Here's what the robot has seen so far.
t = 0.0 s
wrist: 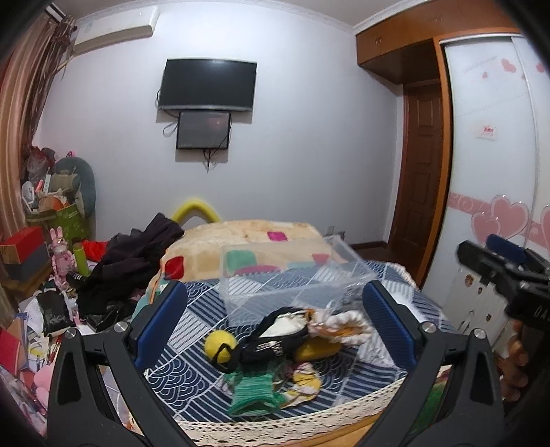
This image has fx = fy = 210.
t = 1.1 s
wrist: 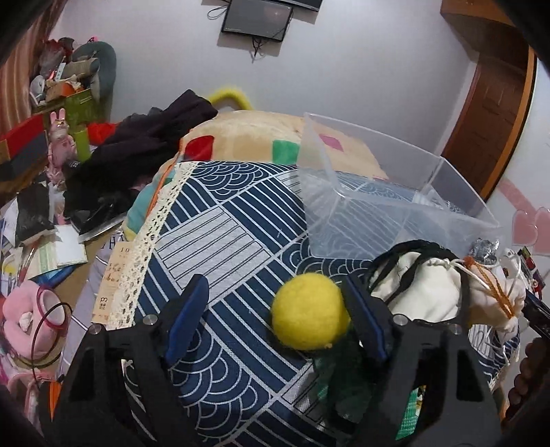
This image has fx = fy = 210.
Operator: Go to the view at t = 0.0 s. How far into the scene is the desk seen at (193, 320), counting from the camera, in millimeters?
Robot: Depth: 315 millimeters.
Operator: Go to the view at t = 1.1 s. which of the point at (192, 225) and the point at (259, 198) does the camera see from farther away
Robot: The point at (259, 198) is deeper.
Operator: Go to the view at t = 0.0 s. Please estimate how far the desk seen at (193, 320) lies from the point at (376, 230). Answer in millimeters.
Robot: I'd say 2437 millimeters.
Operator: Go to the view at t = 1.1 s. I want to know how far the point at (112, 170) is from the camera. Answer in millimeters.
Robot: 436 millimeters, roughly.
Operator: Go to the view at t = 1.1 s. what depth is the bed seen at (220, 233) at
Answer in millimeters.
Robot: Somewhere near 172 millimeters.
